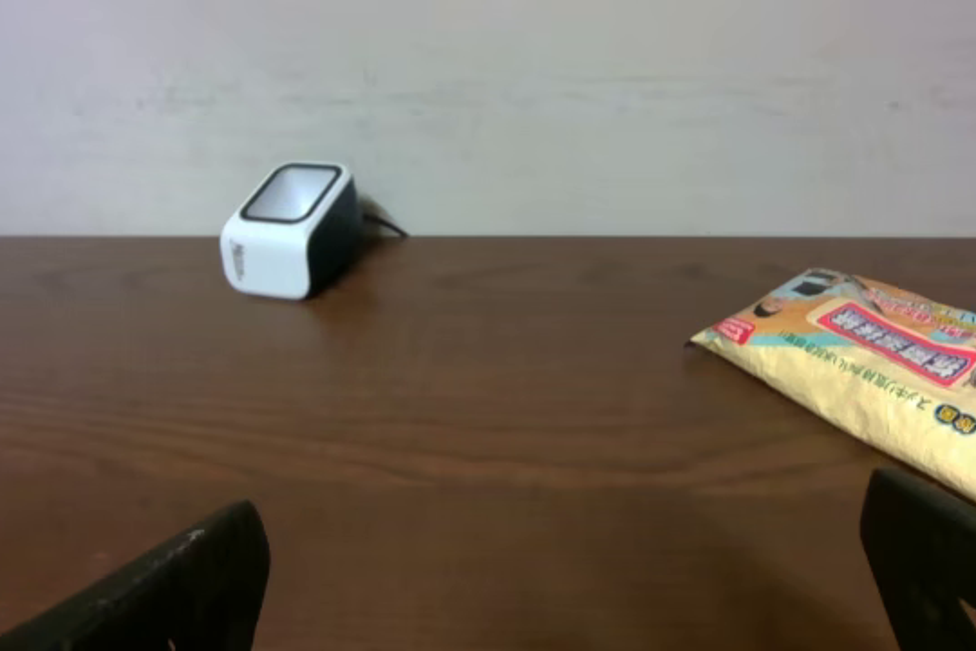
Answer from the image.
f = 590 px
The wipes packet seen at (935,382): still ahead of the fingertips after they advance 0.11 m in the direction they face? Answer in JSON.
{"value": true}
How far is the wipes packet seen at (935,382) laterally from where the fingertips are in metres? Answer in JSON. Use signs: + is right.
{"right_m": 0.216}
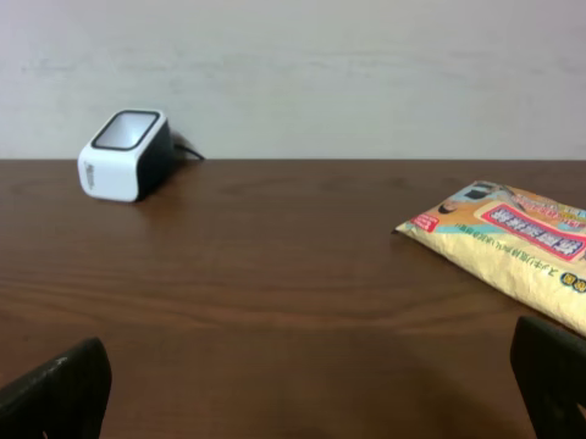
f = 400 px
The wipes packet seen at (560,257): still ahead of the fingertips after they advance 0.1 m in the direction they face? Answer in JSON.
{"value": true}
How far is the wipes packet seen at (560,257) laterally from where the fingertips are in metres? Answer in JSON. Positive means right.
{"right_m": 0.216}
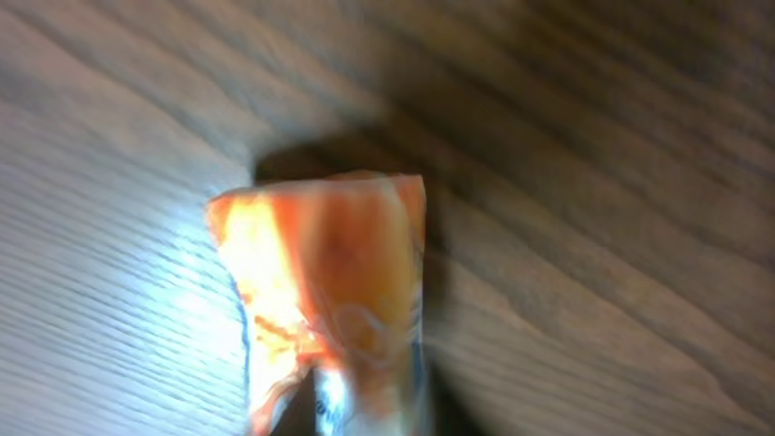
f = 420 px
How far is the wipes packet laterally from where the fingertips are in metres? Answer in JSON. Use signs: + is right.
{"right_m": -0.010}
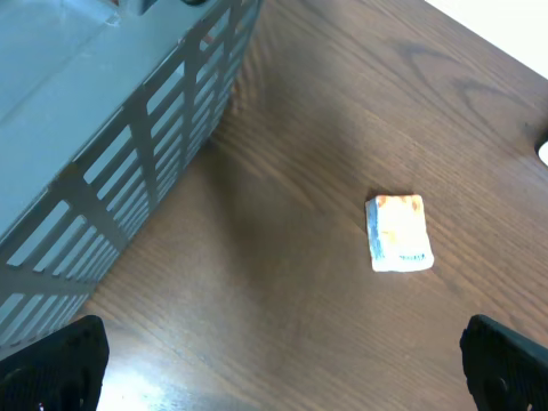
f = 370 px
How far is the grey slatted basket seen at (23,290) laterally from where the fingertips are in metres? Answer in JSON. Use signs: + is right.
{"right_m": -0.113}
